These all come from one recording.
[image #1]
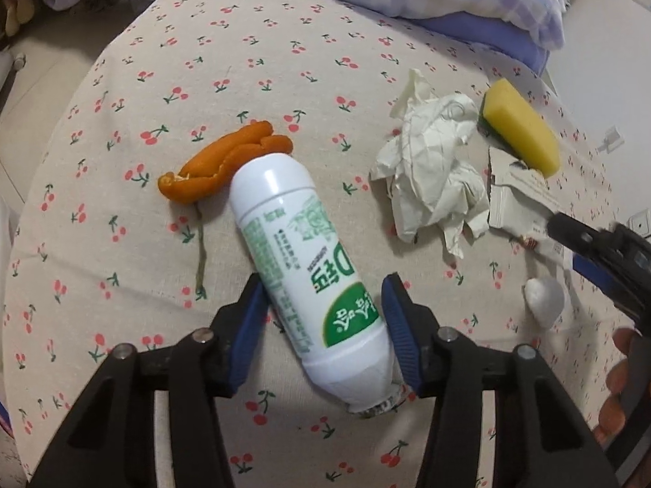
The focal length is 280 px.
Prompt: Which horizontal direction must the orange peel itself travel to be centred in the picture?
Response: Right

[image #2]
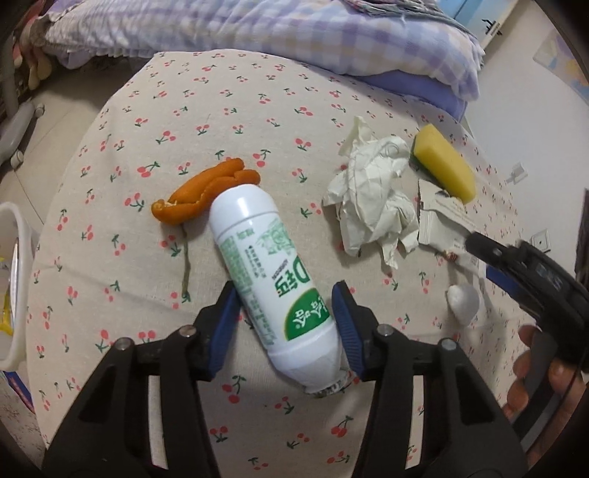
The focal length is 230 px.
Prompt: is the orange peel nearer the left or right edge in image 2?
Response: Left

